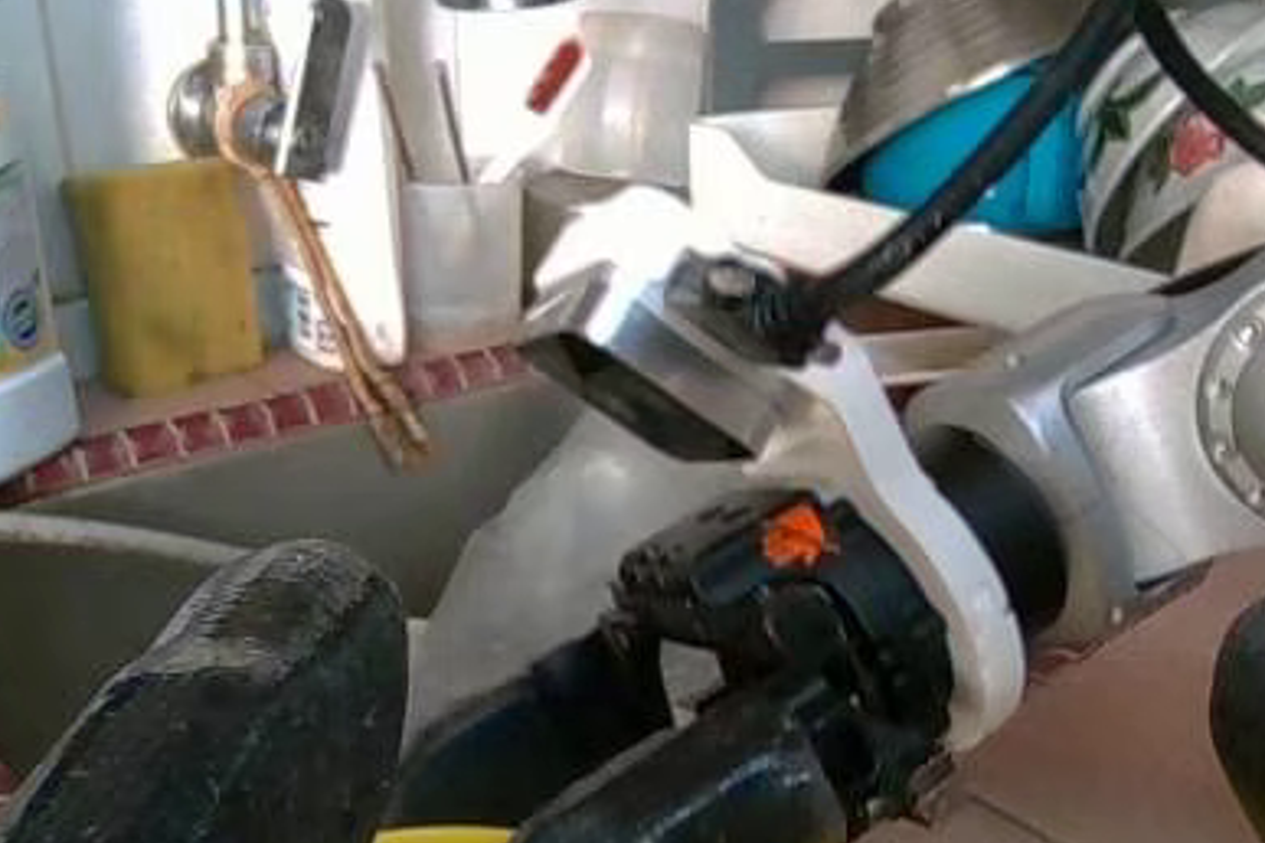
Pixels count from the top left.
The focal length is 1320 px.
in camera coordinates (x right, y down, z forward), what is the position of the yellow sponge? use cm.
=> -22.9, -12.2, 54.1
